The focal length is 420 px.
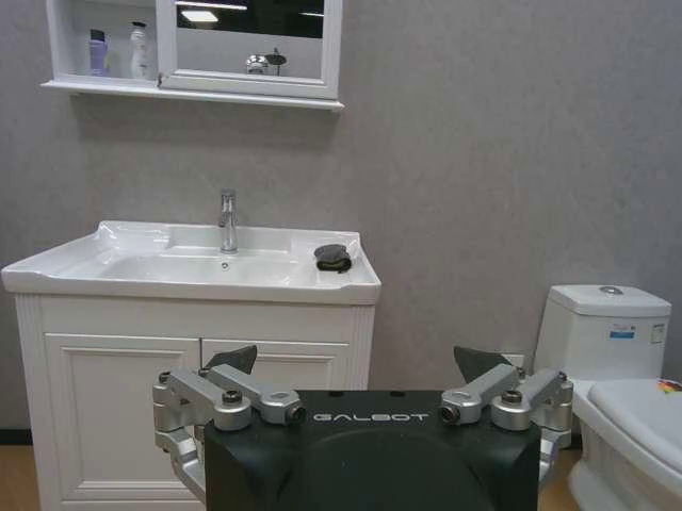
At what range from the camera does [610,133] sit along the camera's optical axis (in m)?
1.329

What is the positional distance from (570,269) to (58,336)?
151.9 centimetres

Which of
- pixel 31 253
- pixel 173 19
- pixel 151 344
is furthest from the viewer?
pixel 31 253

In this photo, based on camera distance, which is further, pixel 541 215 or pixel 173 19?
pixel 541 215

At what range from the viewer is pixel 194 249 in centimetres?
127.0

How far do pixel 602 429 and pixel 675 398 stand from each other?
0.290 metres

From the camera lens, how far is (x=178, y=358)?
3.034ft

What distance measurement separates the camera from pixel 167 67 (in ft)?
3.586

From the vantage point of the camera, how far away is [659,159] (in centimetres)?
136.0

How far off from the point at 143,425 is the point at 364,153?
954mm

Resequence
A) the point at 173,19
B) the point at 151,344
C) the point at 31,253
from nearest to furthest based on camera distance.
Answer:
the point at 151,344 → the point at 173,19 → the point at 31,253

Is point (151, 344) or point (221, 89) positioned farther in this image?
point (221, 89)

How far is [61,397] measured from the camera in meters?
0.930

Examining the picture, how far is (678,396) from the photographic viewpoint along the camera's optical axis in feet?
4.065

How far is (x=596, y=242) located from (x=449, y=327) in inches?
22.82

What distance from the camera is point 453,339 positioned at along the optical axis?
146.9 cm

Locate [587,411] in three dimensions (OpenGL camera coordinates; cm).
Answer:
(74.0, -44.9, -120.4)

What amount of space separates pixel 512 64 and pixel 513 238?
54.7cm

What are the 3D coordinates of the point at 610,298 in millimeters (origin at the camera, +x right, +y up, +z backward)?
(879, -129, -1316)

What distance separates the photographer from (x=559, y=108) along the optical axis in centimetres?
130.1

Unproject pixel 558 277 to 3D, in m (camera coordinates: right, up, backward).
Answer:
(0.778, -0.067, -1.435)

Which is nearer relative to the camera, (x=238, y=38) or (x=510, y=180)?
(x=238, y=38)

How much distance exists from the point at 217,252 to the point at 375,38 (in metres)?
0.788
